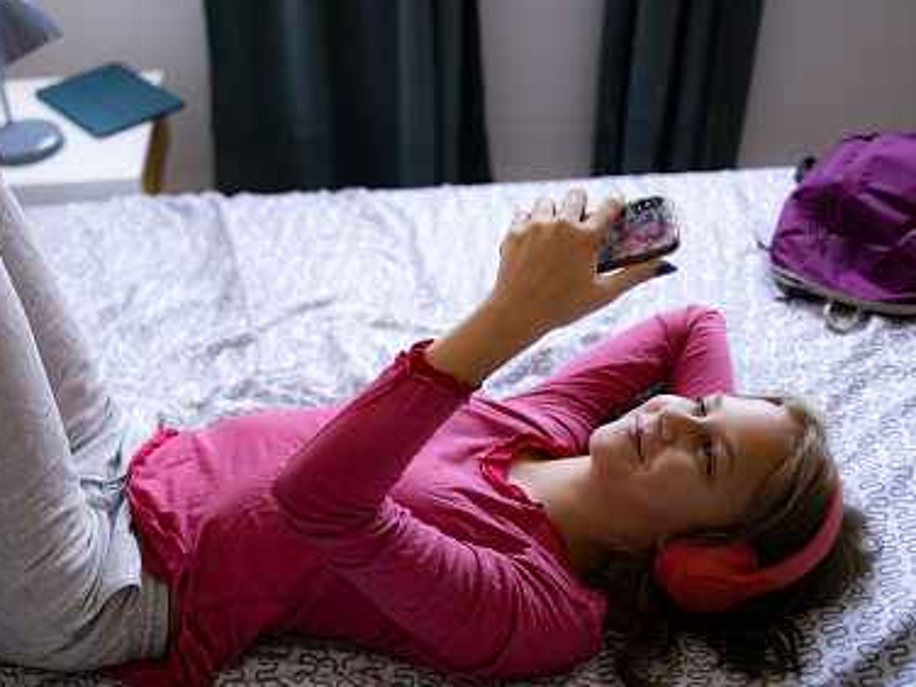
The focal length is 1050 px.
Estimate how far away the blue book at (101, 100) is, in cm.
252.9
